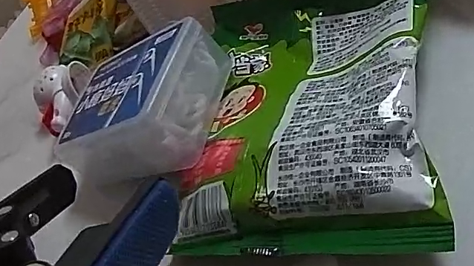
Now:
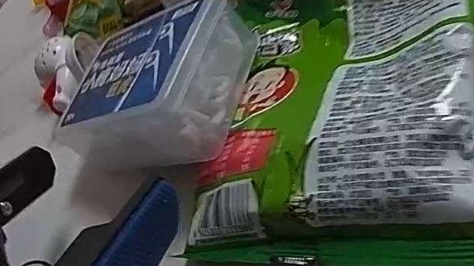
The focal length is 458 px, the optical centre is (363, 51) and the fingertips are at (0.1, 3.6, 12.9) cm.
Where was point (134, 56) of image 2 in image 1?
[122, 78]
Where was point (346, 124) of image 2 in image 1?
[303, 129]
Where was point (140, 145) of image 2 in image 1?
[127, 156]
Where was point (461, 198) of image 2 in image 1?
[401, 189]
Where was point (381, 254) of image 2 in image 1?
[336, 242]
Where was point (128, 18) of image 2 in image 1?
[118, 46]
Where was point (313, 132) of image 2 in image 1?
[274, 137]
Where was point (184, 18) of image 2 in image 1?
[165, 43]
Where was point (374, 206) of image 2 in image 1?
[325, 199]
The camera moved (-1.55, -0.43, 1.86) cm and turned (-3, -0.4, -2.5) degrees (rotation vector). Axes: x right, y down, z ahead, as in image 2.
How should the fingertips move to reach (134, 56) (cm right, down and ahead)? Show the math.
In image 1: (122, 78)
Lens distortion: too large to triangulate
Depth by eye ≈ 17.0 cm
Right of the camera ≈ -9.4 cm
Down from the camera ≈ 0.2 cm
From the fingertips = (right, down, depth) - fingertips = (-9.4, 0.2, 17.0) - (0.1, 3.6, 12.9) = (-9.5, -3.4, 4.1) cm
If I closed now, would that point be between the fingertips? no
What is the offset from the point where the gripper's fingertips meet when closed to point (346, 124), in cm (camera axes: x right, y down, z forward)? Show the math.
In image 1: (303, 129)
Lens distortion: small
With the camera's turn undone = (303, 129) rotated by (3, 0.4, 2.5) degrees = (304, 102)
Parallax in x = 304 - 346 = -42 px
Pixels from centre = 304 - 363 = -59 px
Depth = (focal length · move right - pixels from centre · move ahead) / parallax = (458 · (-1.55) - (-59) · 1.86) / (-42) = (-709.9 - (-109.74)) / (-42) = -600.16 / (-42) = 14.3 cm
Right of the camera = (x - centre x) · depth / focal length = (346 - 363) · 14.3 / 458 = -0.5 cm
Down from the camera = (y - centre y) · depth / focal length = (124 - 51) · 14.3 / 458 = 2.3 cm
From the fingertips = (right, down, depth) - fingertips = (-0.5, 2.3, 14.3) - (0.1, 3.6, 12.9) = (-0.6, -1.3, 1.4) cm
If I closed now, would that point be between the fingertips? no
